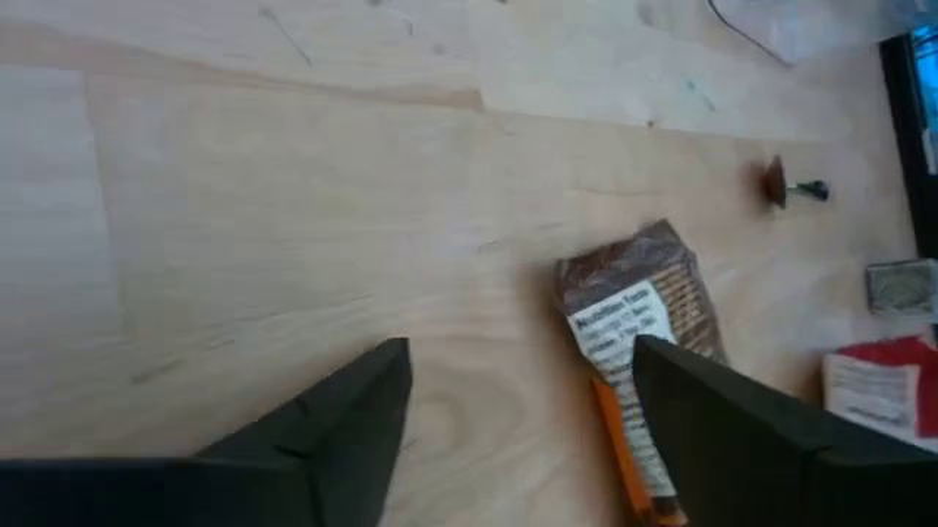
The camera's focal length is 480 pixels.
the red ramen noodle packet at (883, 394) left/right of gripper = right
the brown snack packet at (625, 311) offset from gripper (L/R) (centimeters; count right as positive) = +3.4
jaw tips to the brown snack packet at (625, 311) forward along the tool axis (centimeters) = 3.0
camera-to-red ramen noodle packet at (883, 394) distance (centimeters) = 21.5
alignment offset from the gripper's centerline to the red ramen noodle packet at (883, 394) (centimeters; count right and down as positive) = (+17.8, +7.3)
